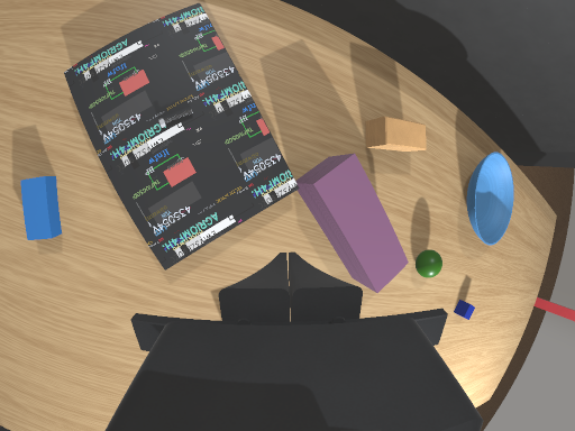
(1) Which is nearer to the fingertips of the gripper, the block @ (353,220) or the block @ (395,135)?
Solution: The fingertips lie closer to one of the block @ (353,220) and the block @ (395,135): the block @ (353,220).
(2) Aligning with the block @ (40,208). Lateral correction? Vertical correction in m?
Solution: To face the block @ (40,208) head-on, the hand should translate 0.243 m to the left and 0.032 m up.
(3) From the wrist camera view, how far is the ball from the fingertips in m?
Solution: From the fingertips, the distance to the ball comes to 0.270 m.
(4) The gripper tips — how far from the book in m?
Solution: From the end effector fingertips to the book it is 0.139 m.
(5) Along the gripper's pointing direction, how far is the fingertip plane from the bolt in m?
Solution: The remaining forward travel before the fingers are even with the bolt is 0.076 m.
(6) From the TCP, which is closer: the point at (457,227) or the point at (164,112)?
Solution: Relative to the fingertips, the closer of the point at (457,227) and the point at (164,112) is the point at (164,112).
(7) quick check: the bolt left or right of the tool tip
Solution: In the photo, the bolt is found to the left of the gripper.
